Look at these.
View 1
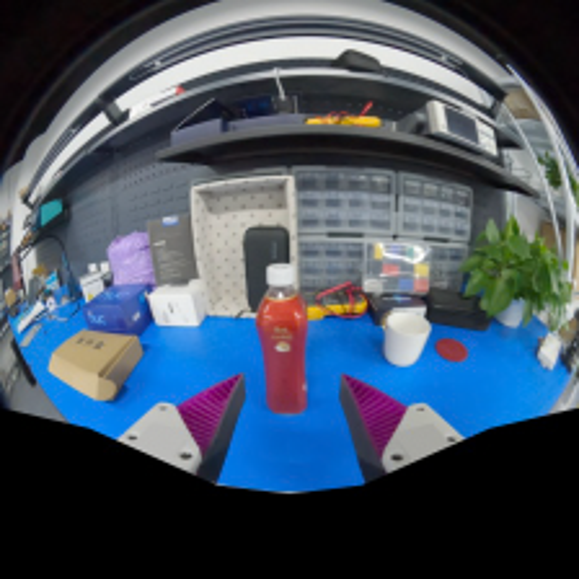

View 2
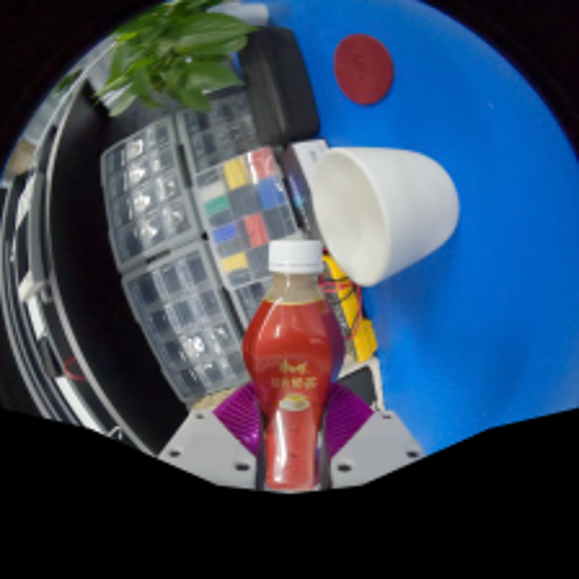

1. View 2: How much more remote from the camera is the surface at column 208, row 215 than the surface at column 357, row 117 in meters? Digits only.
0.15
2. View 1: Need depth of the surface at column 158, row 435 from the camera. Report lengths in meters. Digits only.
0.06
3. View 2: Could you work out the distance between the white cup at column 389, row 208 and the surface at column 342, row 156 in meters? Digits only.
0.04
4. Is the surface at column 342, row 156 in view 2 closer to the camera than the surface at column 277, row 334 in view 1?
Yes.
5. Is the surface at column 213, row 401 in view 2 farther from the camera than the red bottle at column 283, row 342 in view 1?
Yes.
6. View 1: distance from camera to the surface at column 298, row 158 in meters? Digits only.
0.64
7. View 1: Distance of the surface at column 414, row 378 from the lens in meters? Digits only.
0.34
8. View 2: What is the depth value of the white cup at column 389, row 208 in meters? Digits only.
0.09
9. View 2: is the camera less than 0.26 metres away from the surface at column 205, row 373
No.
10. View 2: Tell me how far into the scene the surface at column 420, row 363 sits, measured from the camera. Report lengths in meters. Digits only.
0.24
